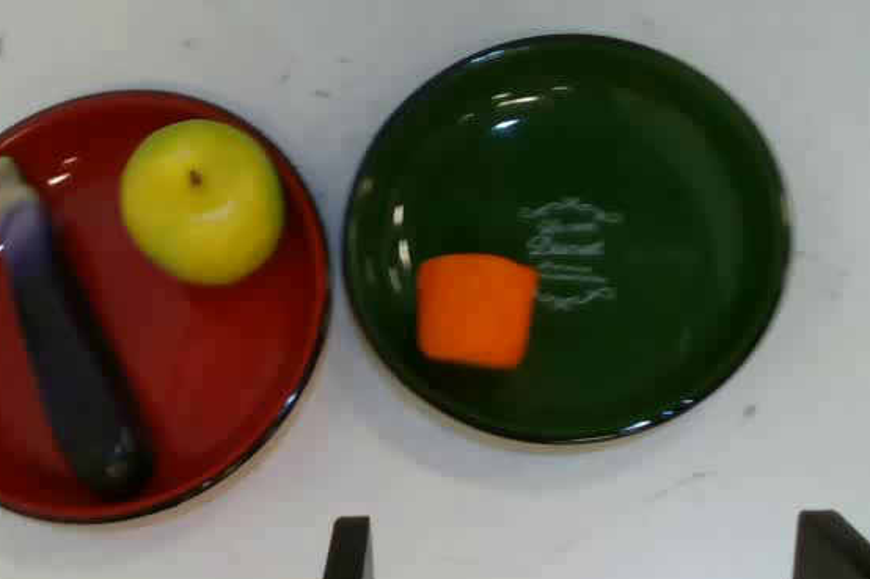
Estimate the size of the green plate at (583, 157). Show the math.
Real size ≈ 22.5 cm
Endpoints: (344, 239), (789, 239)
Size in pixels = 789 - 344 = 445 px
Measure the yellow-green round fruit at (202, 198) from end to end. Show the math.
Real size ≈ 8.3 cm
Endpoints: (202, 120), (202, 283)
Size in pixels = 283 - 120 = 163 px
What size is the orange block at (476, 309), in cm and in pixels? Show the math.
Real size ≈ 5.6 cm
Endpoints: (418, 300), (531, 318)
Size in pixels = √((531 - 418)² + (318 - 300)²) = 114 px
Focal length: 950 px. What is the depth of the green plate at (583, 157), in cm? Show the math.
Depth = focal length · real size / size in pixels = 950 · 22.5 / 445 = 48.0 cm
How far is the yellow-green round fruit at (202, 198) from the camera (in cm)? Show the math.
Depth = focal length · real size / size in pixels = 950 · 8.3 / 163 = 48.4 cm
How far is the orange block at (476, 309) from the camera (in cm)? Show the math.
Depth = focal length · real size / size in pixels = 950 · 5.6 / 114 = 46.7 cm
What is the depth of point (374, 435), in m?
0.496
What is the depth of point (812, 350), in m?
0.477
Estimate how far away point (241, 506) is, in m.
0.495
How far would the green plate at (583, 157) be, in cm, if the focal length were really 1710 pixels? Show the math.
Depth = focal length · real size / size in pixels = 1710 · 22.5 / 445 = 86.5 cm
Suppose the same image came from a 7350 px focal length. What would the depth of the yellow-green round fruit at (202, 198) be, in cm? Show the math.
Depth = focal length · real size / size in pixels = 7350 · 8.3 / 163 = 374.3 cm
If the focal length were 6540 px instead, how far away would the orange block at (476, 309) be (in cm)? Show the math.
Depth = focal length · real size / size in pixels = 6540 · 5.6 / 114 = 321.3 cm
